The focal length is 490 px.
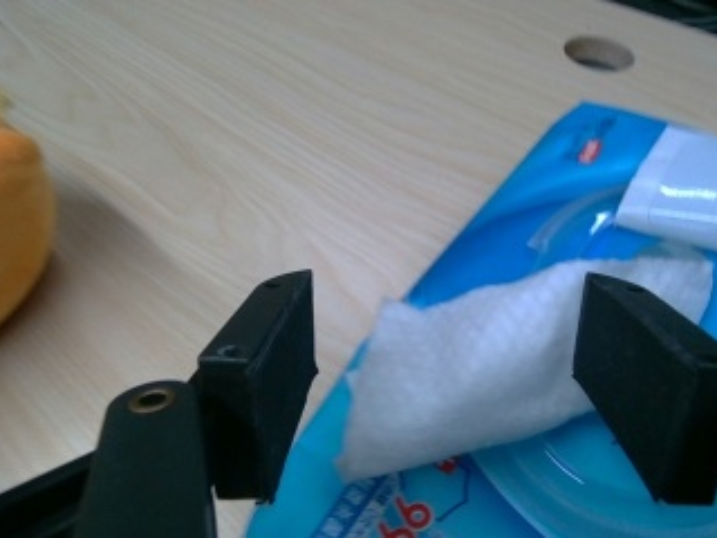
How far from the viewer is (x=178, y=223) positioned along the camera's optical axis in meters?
0.240

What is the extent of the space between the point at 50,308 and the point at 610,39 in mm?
383

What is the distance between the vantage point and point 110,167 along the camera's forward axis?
0.269m

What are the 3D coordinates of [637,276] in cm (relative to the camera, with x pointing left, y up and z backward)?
(-6.5, -0.2, -10.8)

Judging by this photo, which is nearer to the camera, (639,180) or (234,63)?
(639,180)

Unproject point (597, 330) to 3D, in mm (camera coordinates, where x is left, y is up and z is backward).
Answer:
(-45, -12, -87)

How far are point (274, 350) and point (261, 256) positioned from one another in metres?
0.154

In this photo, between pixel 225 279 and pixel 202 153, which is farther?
pixel 202 153

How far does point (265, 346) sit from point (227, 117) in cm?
24.8

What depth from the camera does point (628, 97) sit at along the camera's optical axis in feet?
0.965

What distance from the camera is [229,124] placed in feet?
0.944

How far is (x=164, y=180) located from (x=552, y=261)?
0.671 ft

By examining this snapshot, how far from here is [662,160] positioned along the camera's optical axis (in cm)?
13.4

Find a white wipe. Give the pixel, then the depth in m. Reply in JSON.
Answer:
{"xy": [507, 359], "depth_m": 0.090}

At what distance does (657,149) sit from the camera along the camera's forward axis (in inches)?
5.40

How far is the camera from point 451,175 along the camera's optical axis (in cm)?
25.4

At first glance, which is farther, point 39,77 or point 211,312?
point 39,77

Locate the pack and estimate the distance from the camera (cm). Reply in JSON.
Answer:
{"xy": [550, 202], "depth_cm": 14.7}

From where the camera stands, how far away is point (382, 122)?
0.936 feet
